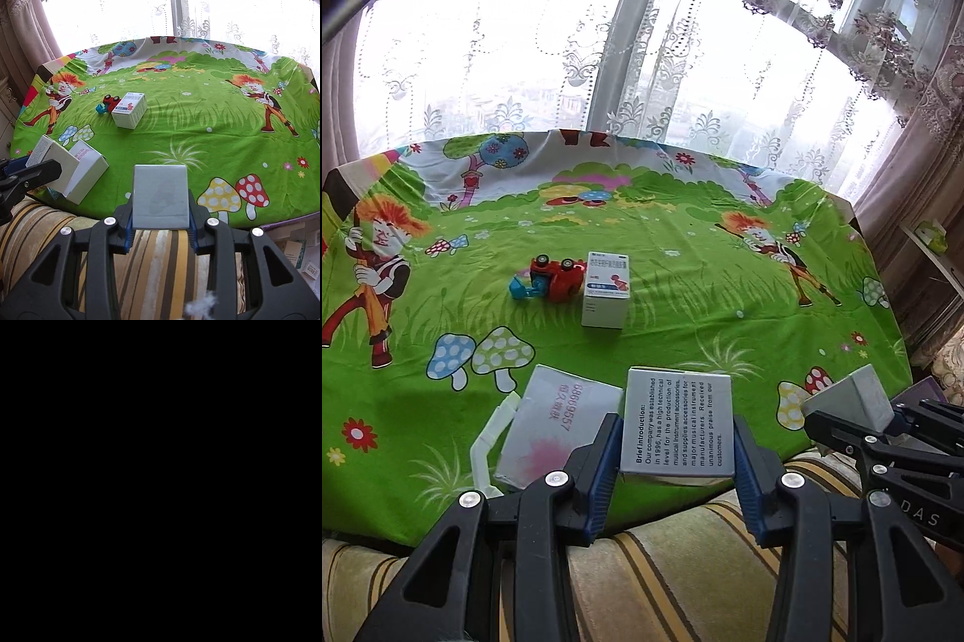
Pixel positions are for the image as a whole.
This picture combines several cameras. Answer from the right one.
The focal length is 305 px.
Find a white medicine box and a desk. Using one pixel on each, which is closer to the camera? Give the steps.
White medicine box: pixel (606, 292), depth ≈ 26.0 cm
Desk: pixel (728, 306), depth ≈ 35.5 cm
Depths: 26.0 < 35.5
Closer to the camera: white medicine box
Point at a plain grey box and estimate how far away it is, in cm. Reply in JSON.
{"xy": [849, 405], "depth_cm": 15.1}
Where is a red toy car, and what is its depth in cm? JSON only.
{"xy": [557, 277], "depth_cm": 27.2}
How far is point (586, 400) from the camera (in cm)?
19.8
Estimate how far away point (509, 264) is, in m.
0.30
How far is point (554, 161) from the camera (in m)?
0.48
